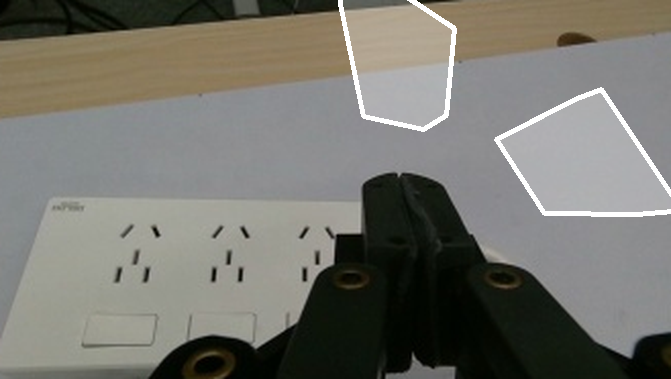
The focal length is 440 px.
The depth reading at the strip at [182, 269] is 8.6 inches.
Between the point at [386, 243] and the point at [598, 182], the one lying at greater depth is the point at [598, 182].
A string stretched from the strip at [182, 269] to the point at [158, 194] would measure 2.7 inches.
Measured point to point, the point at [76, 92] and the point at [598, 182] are 14.7 inches apart.
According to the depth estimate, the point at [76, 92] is 13.1 inches from the camera.
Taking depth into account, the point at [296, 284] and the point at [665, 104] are 13.1 inches apart.
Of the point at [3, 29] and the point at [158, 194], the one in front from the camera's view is the point at [158, 194].
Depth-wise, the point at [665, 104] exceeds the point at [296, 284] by 4.8 inches.
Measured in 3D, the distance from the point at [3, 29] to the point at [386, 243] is 59.7 inches.
